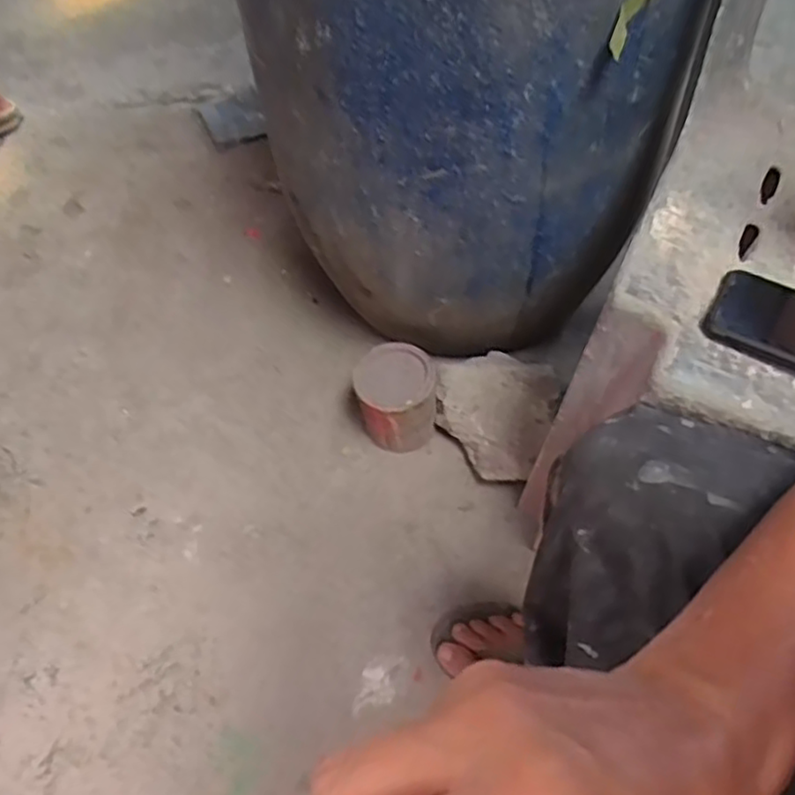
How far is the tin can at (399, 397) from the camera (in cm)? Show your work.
Endpoints: (396, 342), (396, 453)
Actual size ~ 14.6 cm
Apparent size = 453 - 342 = 111 px
Focal length ~ 700 px
Distance = focal length * actual size / apparent size = 700 * 14.6 / 111 = 92.1 cm
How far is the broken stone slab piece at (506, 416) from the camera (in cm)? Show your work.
Endpoints: (498, 351), (498, 481)
Actual size ~ 16.9 cm
Apparent size = 481 - 351 = 130 px
Distance = focal length * actual size / apparent size = 700 * 16.9 / 130 = 91.0 cm
